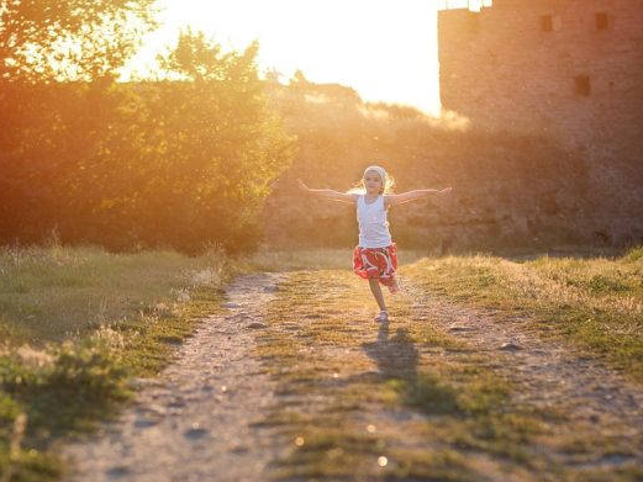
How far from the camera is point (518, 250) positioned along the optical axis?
38.0 metres

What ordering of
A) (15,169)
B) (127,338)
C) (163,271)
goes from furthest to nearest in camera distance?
(15,169) → (163,271) → (127,338)

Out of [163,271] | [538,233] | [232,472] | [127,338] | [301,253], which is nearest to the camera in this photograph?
[232,472]

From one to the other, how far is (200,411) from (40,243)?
1793 cm

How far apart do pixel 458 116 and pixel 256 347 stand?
135 ft

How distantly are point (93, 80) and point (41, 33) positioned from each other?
1.64 metres

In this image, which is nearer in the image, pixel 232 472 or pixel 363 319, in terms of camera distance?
pixel 232 472

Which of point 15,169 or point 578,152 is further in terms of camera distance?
point 578,152

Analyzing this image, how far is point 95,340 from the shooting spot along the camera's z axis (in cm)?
1070

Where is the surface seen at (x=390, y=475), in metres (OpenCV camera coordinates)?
(0.39, 1.33, 6.30)

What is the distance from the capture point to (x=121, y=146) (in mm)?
27153

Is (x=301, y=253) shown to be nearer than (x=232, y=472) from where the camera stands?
No

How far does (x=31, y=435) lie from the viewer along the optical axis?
7.11 meters

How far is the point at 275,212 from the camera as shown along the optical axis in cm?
3892

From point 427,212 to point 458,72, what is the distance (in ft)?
40.6

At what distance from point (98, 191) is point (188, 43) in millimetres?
4942

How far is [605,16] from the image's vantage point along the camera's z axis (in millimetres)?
49881

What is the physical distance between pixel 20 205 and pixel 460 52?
31226mm

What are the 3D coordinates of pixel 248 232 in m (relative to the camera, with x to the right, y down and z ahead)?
(-1.97, -0.23, 29.88)

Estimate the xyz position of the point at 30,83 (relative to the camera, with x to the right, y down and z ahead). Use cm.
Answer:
(-673, -365, 2538)

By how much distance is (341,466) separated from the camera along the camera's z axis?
6.39 metres

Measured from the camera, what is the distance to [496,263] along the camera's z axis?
24216 millimetres

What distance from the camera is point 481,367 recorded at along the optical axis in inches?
401
